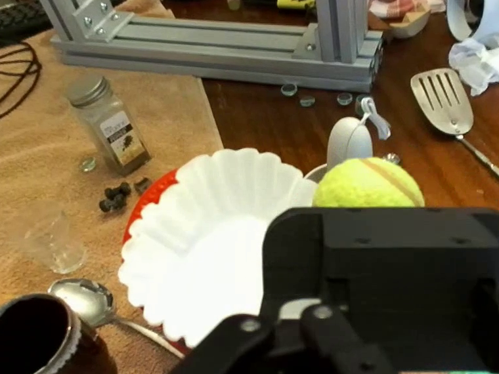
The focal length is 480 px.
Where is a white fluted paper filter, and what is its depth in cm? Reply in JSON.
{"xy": [190, 271], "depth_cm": 35.8}
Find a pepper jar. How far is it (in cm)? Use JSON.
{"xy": [100, 109], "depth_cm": 48.3}
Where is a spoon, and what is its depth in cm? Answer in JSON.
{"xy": [88, 297], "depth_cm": 42.9}
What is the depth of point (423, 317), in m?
0.151
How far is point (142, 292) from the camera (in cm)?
33.1
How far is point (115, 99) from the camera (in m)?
0.495
